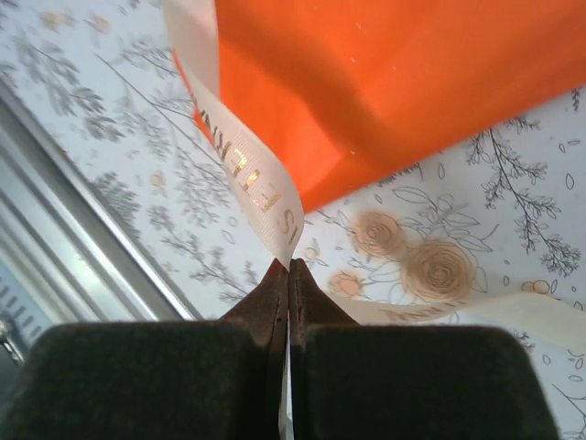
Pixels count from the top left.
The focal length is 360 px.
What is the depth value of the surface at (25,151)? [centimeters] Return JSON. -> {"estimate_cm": 27.6}
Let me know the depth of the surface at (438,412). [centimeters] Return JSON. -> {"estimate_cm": 3.0}
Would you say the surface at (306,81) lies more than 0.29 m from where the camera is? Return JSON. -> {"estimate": false}
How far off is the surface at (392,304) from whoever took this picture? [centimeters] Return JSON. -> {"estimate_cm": 22.3}
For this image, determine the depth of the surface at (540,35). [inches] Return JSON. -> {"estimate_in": 5.8}
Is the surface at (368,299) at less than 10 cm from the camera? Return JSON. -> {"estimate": false}
